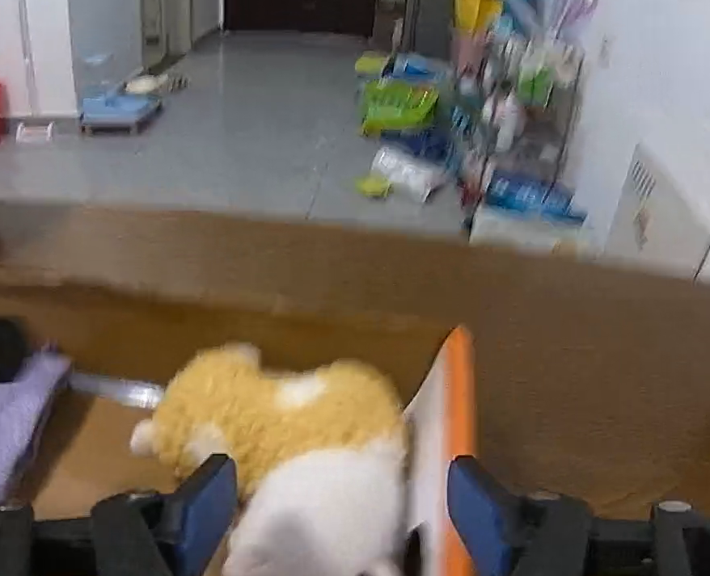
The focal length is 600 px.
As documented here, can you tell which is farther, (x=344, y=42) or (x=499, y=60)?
(x=344, y=42)

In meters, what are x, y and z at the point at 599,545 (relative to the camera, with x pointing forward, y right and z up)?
(0.082, 0.038, -0.040)

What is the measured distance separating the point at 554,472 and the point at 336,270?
7.58 inches

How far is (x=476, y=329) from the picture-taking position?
0.354 metres

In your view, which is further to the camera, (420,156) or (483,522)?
(420,156)

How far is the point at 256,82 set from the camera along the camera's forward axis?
10.482ft

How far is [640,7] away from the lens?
122.2 centimetres

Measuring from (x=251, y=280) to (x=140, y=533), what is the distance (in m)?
0.302

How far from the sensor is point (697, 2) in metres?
0.945

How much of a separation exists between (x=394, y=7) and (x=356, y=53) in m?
0.563

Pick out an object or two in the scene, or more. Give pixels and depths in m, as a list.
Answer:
- white plush toy [327, 536]: 0.175 m

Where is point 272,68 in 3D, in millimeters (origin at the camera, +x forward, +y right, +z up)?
(3433, -486, 1326)

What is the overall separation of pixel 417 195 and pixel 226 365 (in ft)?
6.314

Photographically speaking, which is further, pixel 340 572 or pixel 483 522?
pixel 340 572

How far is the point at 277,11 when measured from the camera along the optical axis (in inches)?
162.70

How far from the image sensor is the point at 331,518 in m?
0.179

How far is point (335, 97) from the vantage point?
302.5cm

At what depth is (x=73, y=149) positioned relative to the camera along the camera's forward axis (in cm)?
235.7
